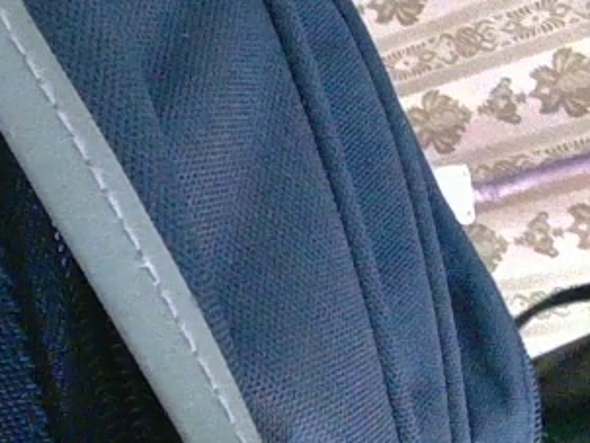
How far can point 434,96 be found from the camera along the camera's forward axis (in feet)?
2.661

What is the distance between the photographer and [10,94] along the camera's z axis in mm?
71

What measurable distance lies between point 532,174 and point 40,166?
0.761m

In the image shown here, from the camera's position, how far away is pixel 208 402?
0.236ft

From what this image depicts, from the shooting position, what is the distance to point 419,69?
813mm

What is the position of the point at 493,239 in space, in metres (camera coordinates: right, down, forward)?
(0.207, 0.018, 0.813)

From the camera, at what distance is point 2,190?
0.094m

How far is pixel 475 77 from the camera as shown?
79.2 centimetres

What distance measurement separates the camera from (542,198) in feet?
2.583

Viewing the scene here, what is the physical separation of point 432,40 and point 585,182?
0.211 metres

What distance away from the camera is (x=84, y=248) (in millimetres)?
71

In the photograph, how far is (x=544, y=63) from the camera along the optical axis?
2.507 feet

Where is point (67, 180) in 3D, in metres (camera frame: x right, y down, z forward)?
(-0.022, -0.004, 0.071)

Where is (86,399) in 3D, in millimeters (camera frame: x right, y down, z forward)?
(-25, 22, 91)
